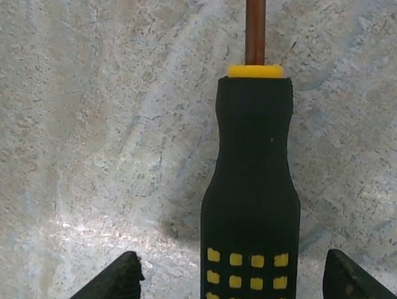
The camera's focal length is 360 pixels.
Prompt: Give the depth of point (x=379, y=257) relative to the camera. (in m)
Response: 0.103 meters

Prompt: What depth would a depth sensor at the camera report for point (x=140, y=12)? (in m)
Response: 0.099 meters

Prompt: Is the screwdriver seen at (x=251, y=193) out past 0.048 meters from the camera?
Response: yep

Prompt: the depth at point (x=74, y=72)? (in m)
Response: 0.107 meters

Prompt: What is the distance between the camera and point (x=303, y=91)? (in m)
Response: 0.096 meters

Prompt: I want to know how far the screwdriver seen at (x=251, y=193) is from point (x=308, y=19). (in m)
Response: 0.048 meters

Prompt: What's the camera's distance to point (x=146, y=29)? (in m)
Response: 0.100 meters

